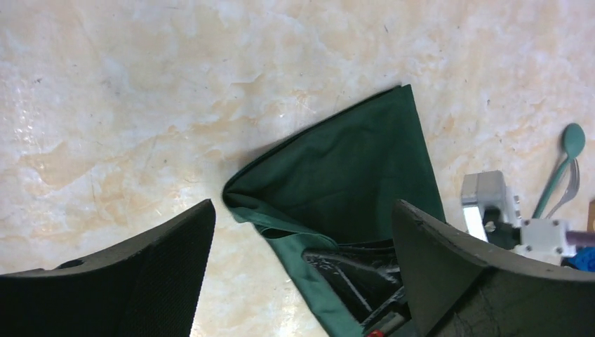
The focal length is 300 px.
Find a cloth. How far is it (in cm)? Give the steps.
Pixel: (315, 193)
Opposite edges: (284, 266), (426, 150)
Size in pixels = √((426 − 284)² + (266 − 150)²) = 183 px
True size ≈ 18.9 cm
Distance from the camera = focal length × true size ÷ size in pixels = 300 × 18.9 ÷ 183 = 31.0 cm
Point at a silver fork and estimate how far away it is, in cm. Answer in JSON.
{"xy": [571, 191], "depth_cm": 43.2}
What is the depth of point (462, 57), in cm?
30.6
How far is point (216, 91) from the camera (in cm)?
23.3
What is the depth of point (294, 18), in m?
0.238
